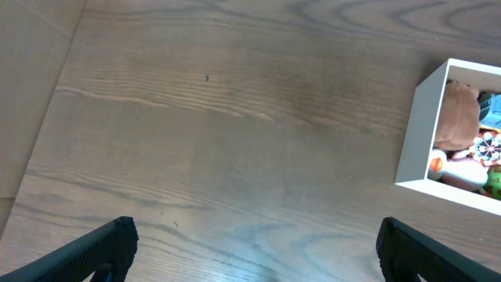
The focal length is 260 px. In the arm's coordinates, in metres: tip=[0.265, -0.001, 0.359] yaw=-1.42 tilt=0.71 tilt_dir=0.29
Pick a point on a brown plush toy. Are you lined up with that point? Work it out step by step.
Brown plush toy: pixel (458, 126)
Where the gripper would land if it went straight down: (276, 210)
Offset right in the image: about 0.269 m
Offset up in the image: about 0.122 m
Image right, in the arm's axes = (cos(yaw), sin(yaw)) = (cos(-1.42), sin(-1.42)) = (0.150, -0.989)
Image up, in the arm's axes = (-sin(yaw), cos(yaw)) = (0.989, 0.150)
Move = offset right * image right + offset up * image up = 0.269 * (0.150, -0.989) + 0.122 * (0.989, 0.150) = (0.161, -0.248) m
Target = tip + move = (0.265, -0.001) + (0.161, -0.248) = (0.426, -0.249) m
Distance to move = sqrt(0.161^2 + (-0.248)^2) = 0.296 m
Lined up (within 0.02 m)? 0.296 >= 0.02, so no
